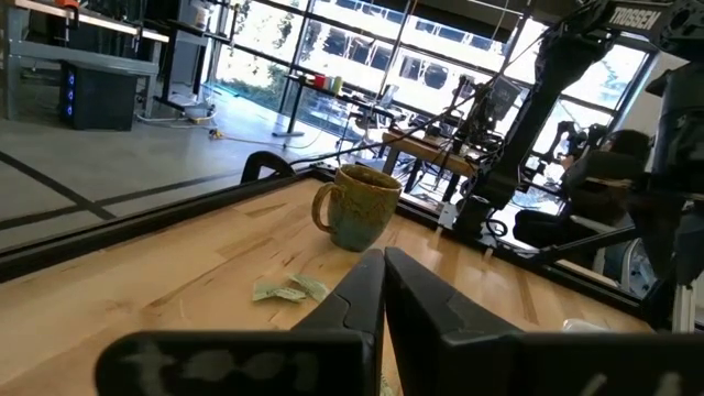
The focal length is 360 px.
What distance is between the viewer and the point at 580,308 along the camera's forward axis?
619 mm

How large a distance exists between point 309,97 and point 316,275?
14.366 ft

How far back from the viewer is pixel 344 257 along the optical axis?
51.7 centimetres

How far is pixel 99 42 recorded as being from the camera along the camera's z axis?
129.70 inches

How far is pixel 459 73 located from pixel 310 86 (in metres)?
1.776

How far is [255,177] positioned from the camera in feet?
2.392

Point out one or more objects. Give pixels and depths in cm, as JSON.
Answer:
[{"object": "table", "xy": [248, 248], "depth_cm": 45.6}]

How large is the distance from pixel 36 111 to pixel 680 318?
4.276 meters

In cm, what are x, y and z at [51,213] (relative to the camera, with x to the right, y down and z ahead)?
(-161.2, 6.4, 187.4)

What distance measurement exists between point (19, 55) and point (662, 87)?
3.880m

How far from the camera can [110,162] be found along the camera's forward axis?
2.659 metres

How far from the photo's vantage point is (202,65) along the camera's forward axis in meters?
4.537

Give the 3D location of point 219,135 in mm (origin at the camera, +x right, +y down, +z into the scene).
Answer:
(-1543, -756, 4066)

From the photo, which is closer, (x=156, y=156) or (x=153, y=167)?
(x=153, y=167)

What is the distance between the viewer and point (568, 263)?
0.791 m

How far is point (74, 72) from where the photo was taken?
2834 mm

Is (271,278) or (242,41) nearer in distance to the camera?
(271,278)

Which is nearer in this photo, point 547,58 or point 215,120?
point 547,58
